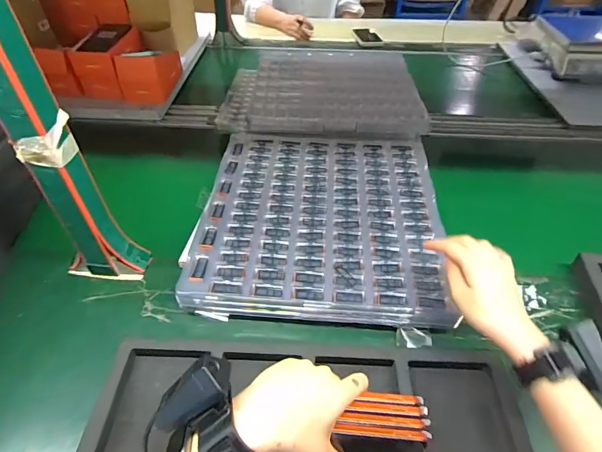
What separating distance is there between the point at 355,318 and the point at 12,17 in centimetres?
50.5

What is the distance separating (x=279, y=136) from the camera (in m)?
0.794

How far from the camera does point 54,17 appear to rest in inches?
41.66

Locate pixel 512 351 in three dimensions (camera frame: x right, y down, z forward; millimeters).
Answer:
(215, 128, 389)

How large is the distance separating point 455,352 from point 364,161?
1.262 ft

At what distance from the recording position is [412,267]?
55.8cm

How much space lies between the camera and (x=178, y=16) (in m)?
1.118

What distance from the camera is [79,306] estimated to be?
631 millimetres

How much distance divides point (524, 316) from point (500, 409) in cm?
12.9

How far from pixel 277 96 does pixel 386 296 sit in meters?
0.575

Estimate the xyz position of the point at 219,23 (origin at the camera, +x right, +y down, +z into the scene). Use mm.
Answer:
(-265, -661, 1246)

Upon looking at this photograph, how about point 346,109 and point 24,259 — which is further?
point 346,109

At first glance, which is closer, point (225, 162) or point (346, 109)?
point (225, 162)

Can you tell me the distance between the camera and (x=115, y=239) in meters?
0.566

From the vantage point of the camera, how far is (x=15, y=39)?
1.225 ft

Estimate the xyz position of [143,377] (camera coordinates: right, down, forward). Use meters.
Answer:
(-0.201, 0.194, 0.488)

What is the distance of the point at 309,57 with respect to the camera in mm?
1071

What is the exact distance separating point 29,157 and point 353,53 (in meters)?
0.922

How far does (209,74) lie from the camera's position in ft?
4.280

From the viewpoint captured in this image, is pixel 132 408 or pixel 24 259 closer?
pixel 132 408

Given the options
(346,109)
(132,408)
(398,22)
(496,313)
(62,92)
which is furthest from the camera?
(398,22)

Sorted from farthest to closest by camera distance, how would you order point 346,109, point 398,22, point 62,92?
point 398,22, point 62,92, point 346,109

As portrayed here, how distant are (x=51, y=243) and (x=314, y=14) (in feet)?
4.558
